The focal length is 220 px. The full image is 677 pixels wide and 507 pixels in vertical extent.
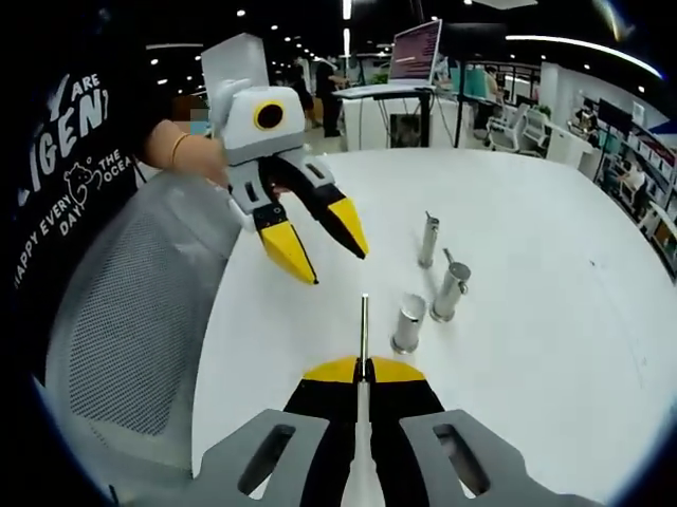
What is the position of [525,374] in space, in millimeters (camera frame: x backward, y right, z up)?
(-145, 165, -112)

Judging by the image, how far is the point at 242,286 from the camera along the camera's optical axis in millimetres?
253

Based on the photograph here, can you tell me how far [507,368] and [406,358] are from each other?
0.102 metres

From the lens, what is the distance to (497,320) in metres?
0.192

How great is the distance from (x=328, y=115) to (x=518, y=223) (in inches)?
140.33

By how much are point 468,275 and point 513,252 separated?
16.6 cm

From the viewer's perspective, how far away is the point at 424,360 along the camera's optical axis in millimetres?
177

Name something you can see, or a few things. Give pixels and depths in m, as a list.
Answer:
- tabletop [529, 265]: 0.236 m

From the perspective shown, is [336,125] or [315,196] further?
[336,125]

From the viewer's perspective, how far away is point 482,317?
0.198 metres

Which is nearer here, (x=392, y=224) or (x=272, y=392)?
(x=272, y=392)

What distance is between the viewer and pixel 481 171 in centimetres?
43.8

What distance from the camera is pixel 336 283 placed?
248mm

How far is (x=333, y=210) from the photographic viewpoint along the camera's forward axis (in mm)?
161

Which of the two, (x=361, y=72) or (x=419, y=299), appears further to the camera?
(x=361, y=72)

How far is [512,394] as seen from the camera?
0.136 meters

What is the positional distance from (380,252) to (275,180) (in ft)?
0.492

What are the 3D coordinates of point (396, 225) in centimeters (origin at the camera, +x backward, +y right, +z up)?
(-31.1, 6.1, 4.6)
